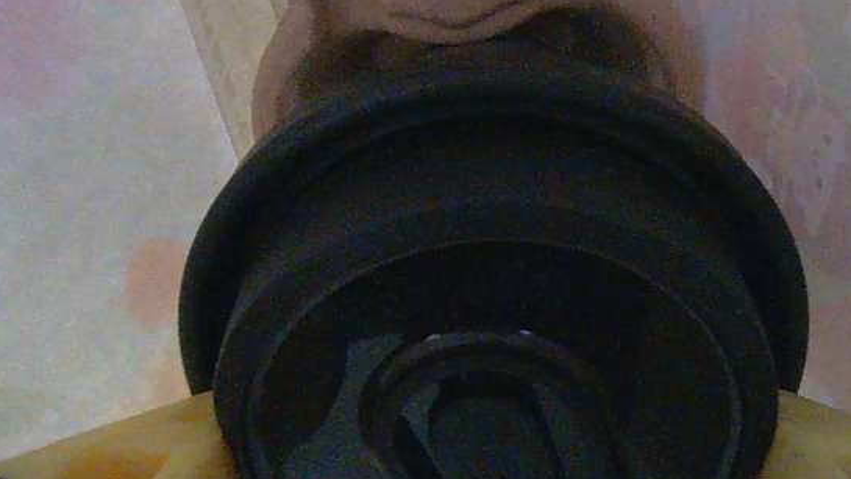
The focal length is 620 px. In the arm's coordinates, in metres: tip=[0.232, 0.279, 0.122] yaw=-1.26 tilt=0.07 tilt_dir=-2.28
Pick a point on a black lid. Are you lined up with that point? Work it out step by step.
Black lid: at (495, 275)
Spot straight below the gripper: (500, 415)
Gap right in the image ~ -0.001 m
Gap up in the image ~ 0.032 m
Image right, in the arm's axes = (cos(yaw), sin(yaw)) = (cos(-1.26), sin(-1.26)) = (0.306, -0.952)
Image up, in the arm's axes = (-sin(yaw), cos(yaw)) = (0.952, 0.306)
Move = gap right * image right + gap up * image up = -0.001 * (0.306, -0.952) + 0.032 * (0.952, 0.306) = (0.030, 0.011) m
New position = tip + move = (0.232, 0.279) + (0.030, 0.011) = (0.262, 0.290) m
Distance to move = sqrt(0.030**2 + 0.011**2) = 0.032 m
Lined up (within 0.02 m)? 0.032 >= 0.02, so no
